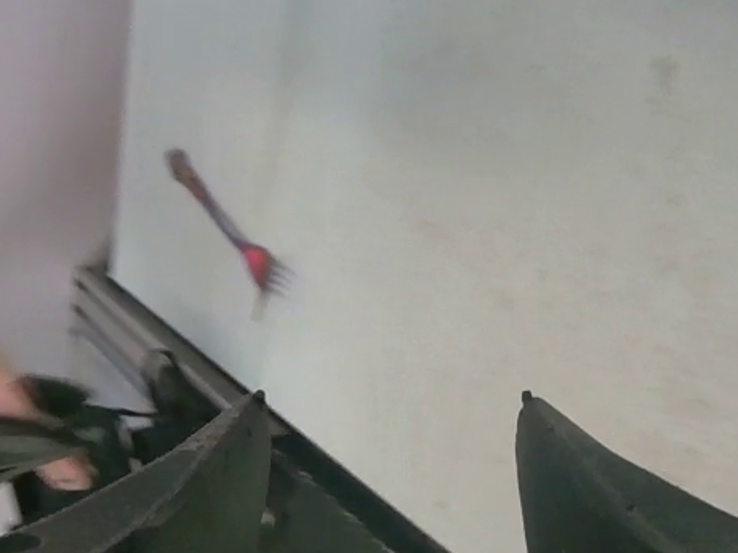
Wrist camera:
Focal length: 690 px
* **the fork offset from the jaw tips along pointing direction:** 263 millimetres
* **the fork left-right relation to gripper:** Left
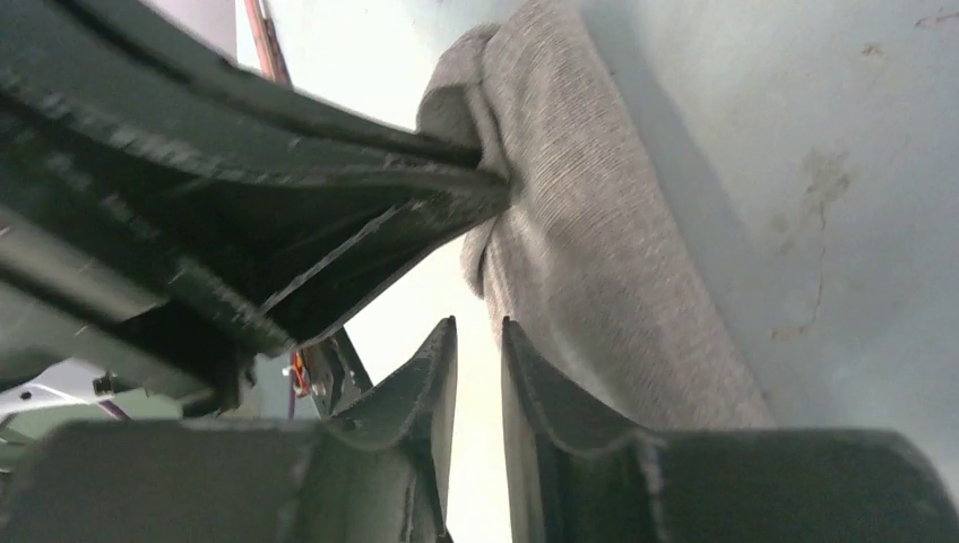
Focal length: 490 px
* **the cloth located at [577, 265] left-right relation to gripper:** Right
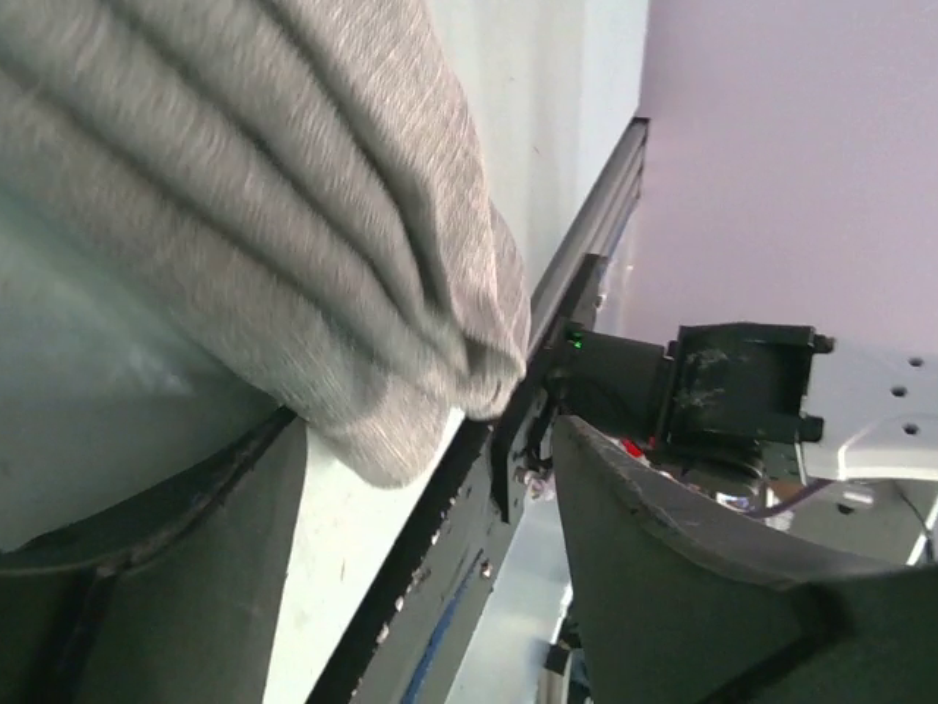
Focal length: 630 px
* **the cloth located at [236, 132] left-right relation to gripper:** Left
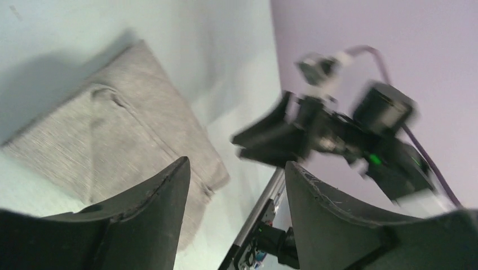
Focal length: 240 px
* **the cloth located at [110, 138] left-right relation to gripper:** Left
